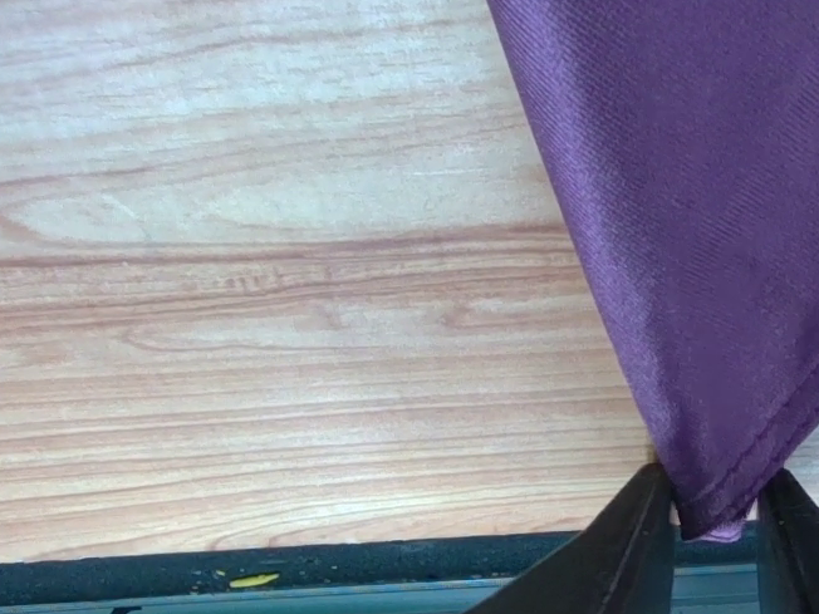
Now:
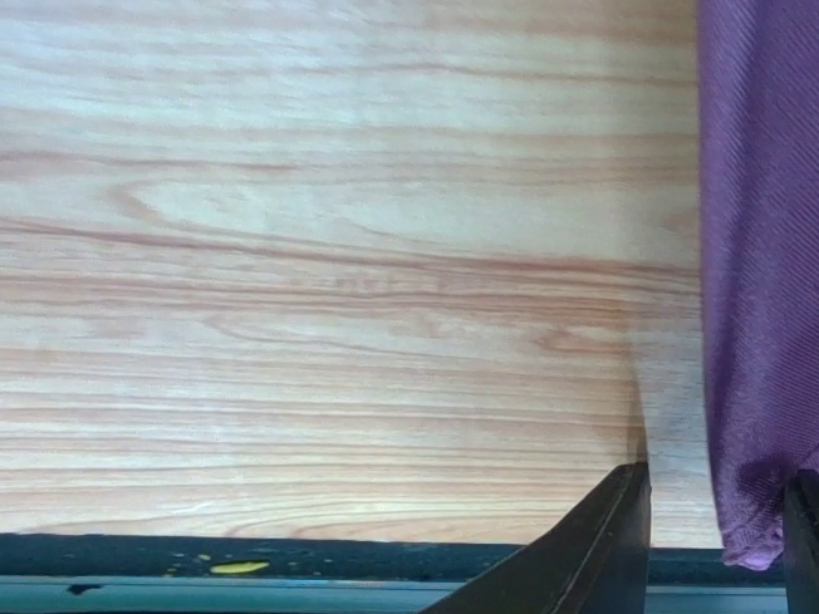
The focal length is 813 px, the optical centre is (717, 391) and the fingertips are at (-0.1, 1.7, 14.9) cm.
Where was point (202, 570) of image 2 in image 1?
[223, 586]
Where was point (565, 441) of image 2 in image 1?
[501, 423]
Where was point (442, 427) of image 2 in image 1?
[375, 421]
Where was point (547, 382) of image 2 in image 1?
[464, 363]
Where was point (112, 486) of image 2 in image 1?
[90, 510]
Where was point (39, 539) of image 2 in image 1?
[54, 566]
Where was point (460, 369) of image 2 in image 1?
[373, 359]
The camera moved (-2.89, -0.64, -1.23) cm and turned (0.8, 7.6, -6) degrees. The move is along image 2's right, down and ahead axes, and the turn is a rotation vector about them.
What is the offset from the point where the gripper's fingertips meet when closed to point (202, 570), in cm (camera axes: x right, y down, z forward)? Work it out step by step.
In image 1: (223, 586)
Lens distortion: small
Corrected for the turn = (223, 586) rotated by (-0.8, -7.6, 6) degrees = (38, 554)
Disparity in x = 38 − 202 = -164 px
Pixels from centre = 38 − 717 = -679 px
Depth = (focal length × move right − pixels from centre × move ahead) / disparity = (813 × (-2.89) − (-679) × (-1.23)) / (-164) = (-2349.57 − 835.17) / (-164) = -3184.74 / (-164) = 19.4 cm
Right of the camera = (x − centre x) × depth / focal length = (202 − 717) × 19.4 / 813 = -12.3 cm
Down from the camera = (y − centre y) × depth / focal length = (570 − 391) × 19.4 / 813 = 4.3 cm
Offset = (right, down, depth) − fingertips = (-12.3, 4.3, 19.4) − (-0.1, 1.7, 14.9) = (-12.2, 2.6, 4.5) cm
Between the fingers? no
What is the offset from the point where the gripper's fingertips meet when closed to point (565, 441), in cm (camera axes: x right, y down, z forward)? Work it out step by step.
In image 1: (501, 423)
Lens distortion: small
Corrected for the turn = (501, 423) rotated by (-0.8, -7.6, 6) degrees = (378, 406)
Disparity in x = 378 − 565 = -187 px
Pixels from centre = 378 − 717 = -339 px
Depth = (focal length × move right − pixels from centre × move ahead) / disparity = (813 × (-2.89) − (-339) × (-1.23)) / (-187) = (-2349.57 − 416.97) / (-187) = -2766.54 / (-187) = 14.8 cm
Right of the camera = (x − centre x) × depth / focal length = (565 − 717) × 14.8 / 813 = -2.8 cm
Down from the camera = (y − centre y) × depth / focal length = (441 − 391) × 14.8 / 813 = 0.9 cm
Offset = (right, down, depth) − fingertips = (-2.8, 0.9, 14.8) − (-0.1, 1.7, 14.9) = (-2.7, -0.8, -0.1) cm
Between the fingers? maybe
